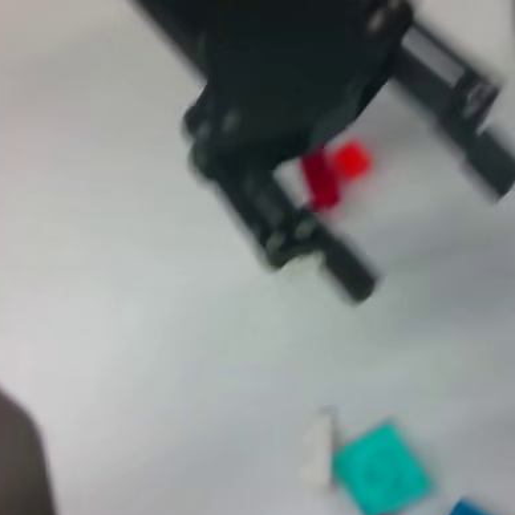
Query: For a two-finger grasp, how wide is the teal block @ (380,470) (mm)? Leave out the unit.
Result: 32
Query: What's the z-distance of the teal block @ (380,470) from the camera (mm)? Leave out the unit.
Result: 339
